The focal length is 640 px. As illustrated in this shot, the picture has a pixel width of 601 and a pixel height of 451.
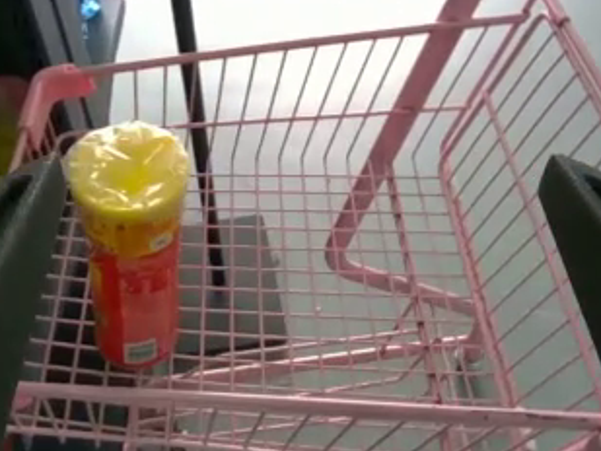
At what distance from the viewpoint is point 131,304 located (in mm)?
421

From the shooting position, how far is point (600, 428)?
1.192 ft

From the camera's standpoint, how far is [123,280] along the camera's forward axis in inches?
15.69

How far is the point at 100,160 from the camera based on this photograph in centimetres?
36.0

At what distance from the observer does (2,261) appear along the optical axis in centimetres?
9.1

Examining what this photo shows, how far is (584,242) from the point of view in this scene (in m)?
0.111

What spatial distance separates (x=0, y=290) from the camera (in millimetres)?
90
